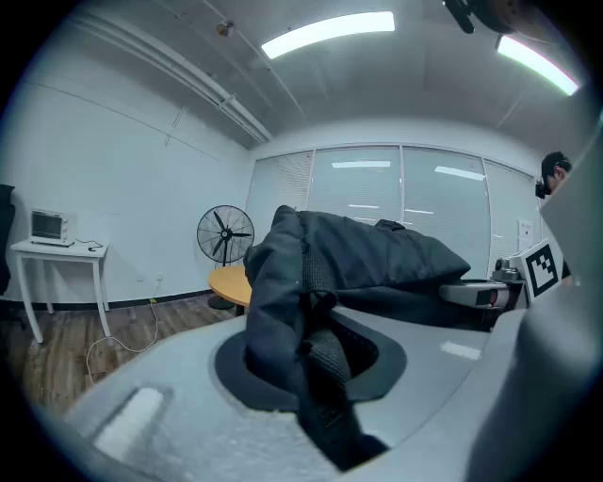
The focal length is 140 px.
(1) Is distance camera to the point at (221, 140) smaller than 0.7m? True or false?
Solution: false
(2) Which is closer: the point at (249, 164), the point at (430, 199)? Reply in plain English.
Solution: the point at (430, 199)
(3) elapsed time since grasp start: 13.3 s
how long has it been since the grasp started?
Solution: It has been 13.3 s since the grasp started.
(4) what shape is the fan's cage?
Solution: The fan's cage is round.
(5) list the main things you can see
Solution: I can see dark fabric on a light surface, a fan, a round wooden table, a toaster oven on a white table, a person at the right edge, a black-and-white marker and ceiling lights.
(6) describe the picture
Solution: A fisheye view of a white-walled room with a bundle of dark fabric up close on a light surface, with a fan, tables and glass panels behind it and part of a person at the right.
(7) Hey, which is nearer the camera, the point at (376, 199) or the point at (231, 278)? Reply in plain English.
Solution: The point at (231, 278) is nearer the lens.
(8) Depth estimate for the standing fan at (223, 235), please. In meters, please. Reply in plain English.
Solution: 1.72m.
